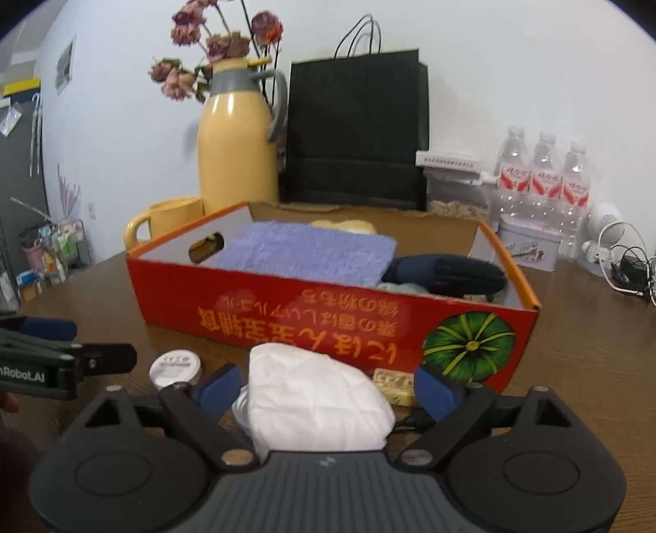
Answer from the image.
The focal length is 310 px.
**Compute the depth difference, point (443, 102) minus point (421, 92).**
roughly 7.2 centimetres

**Compute the depth difference, point (564, 277) minus point (265, 386).**
roughly 24.8 centimetres

**Compute the depth difference, point (433, 133) minus point (272, 41).**
roughly 15.8 centimetres

